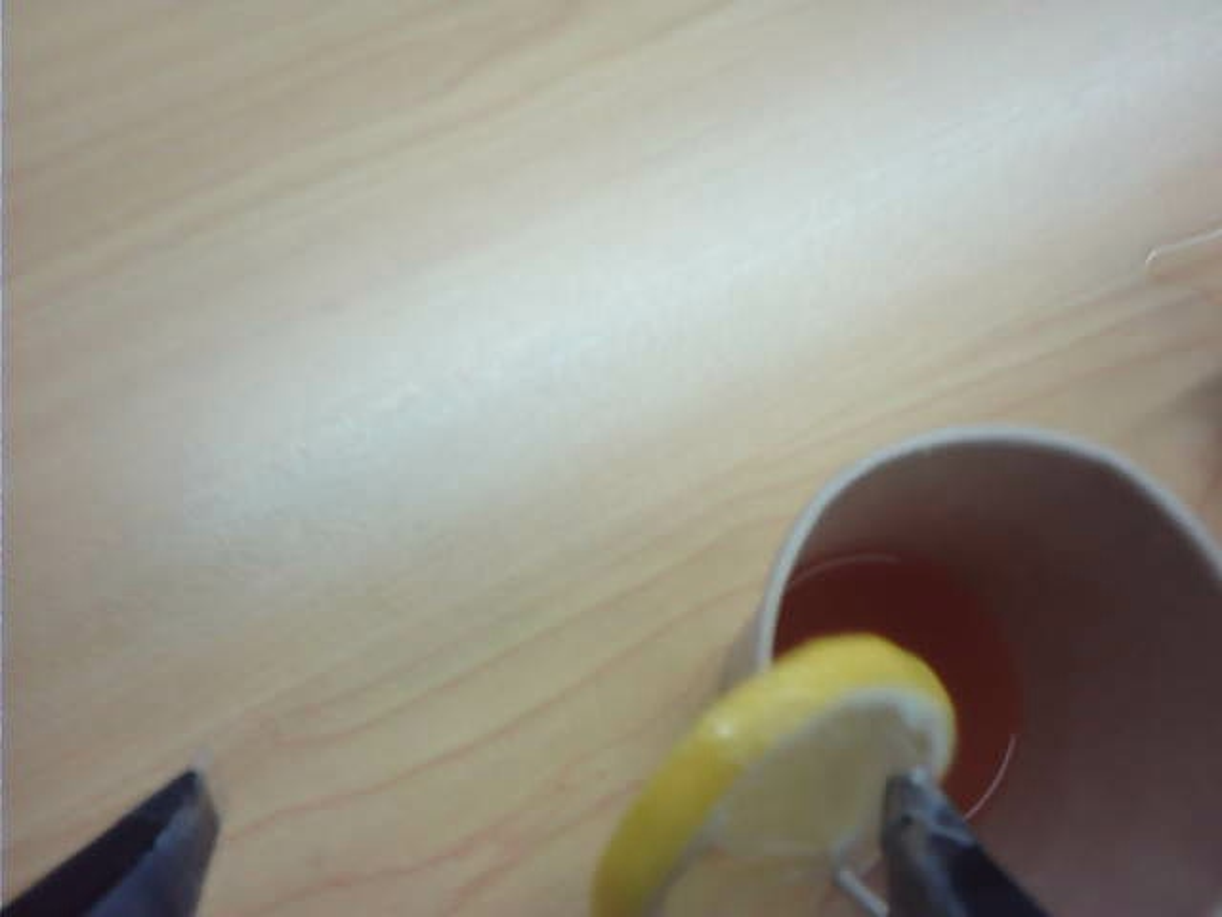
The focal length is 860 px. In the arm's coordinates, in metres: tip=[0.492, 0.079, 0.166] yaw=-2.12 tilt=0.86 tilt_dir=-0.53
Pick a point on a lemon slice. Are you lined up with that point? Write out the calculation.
Lemon slice: at (793, 774)
Spot straight below the gripper: (592, 793)
Gap right in the image ≈ 0.027 m
Gap up in the image ≈ 0.004 m
Image right, in the arm's axes = (cos(yaw), sin(yaw)) = (cos(-2.12), sin(-2.12)) = (-0.522, -0.853)
Image up, in the arm's axes = (-sin(yaw), cos(yaw)) = (0.853, -0.522)
Move = gap right × image right + gap up × image up = 0.027 × (-0.522, -0.853) + 0.004 × (0.853, -0.522) = (-0.011, -0.025) m
New position = tip + move = (0.492, 0.079) + (-0.011, -0.025) = (0.481, 0.054) m
Distance to move = √((-0.011)² + (-0.025)²) = 0.027 m
Lined up (within 0.02 m)? 0.027 ≥ 0.02, so no
